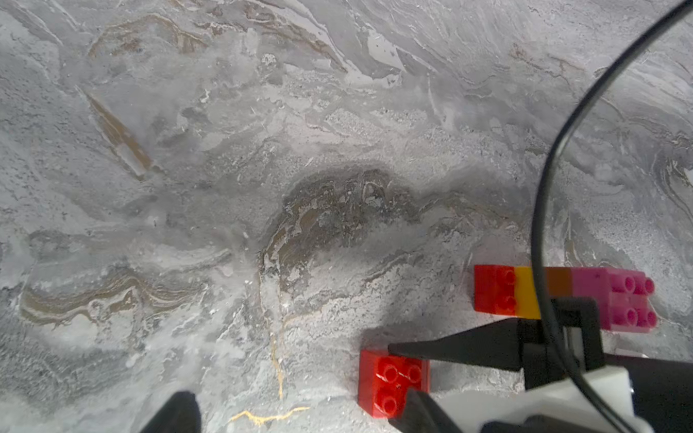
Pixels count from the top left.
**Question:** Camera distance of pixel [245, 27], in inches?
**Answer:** 8.5 in

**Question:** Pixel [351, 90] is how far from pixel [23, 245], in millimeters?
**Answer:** 209 mm

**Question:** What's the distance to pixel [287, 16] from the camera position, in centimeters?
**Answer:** 22.9 cm

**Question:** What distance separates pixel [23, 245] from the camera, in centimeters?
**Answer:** 15.2 cm

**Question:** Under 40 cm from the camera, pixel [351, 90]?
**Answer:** yes

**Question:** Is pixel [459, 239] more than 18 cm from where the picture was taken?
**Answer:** yes

